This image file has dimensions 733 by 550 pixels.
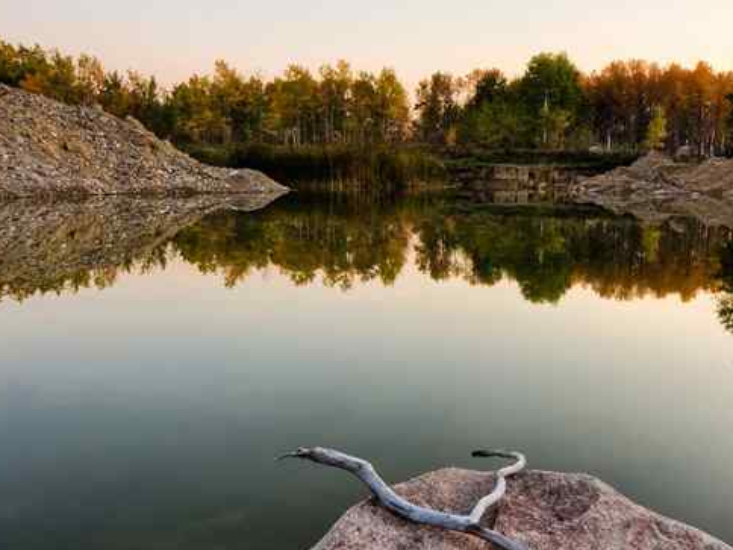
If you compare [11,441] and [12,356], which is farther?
[12,356]

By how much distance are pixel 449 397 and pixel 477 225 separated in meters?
25.7

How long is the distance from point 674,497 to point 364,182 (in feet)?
192

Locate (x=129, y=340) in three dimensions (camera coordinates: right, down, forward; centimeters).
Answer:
(-325, 97, 1081)

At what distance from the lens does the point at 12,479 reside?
19.8ft

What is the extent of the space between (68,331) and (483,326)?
6.16 meters

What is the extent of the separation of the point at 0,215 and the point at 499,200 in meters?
35.8

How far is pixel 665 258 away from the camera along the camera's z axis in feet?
64.7

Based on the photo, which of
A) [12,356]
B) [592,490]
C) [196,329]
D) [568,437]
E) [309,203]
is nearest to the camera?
[592,490]

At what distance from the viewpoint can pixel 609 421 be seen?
23.1 feet

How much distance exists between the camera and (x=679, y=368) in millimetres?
8919

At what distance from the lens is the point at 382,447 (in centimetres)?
640

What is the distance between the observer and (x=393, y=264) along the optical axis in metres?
19.3

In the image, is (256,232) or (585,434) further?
(256,232)

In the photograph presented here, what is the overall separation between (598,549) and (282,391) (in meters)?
4.94

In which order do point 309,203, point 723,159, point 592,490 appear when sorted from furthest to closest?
point 723,159
point 309,203
point 592,490

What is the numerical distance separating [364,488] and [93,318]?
7.72 metres

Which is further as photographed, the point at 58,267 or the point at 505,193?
the point at 505,193

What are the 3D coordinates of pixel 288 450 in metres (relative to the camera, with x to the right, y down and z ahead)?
(-0.67, 1.61, 6.63)

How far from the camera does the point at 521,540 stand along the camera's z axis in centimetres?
399

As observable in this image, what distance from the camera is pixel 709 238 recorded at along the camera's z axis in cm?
2444

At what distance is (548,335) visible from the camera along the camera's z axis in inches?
429

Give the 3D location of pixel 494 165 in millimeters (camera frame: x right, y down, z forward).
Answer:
(14343, -11643, 80353)
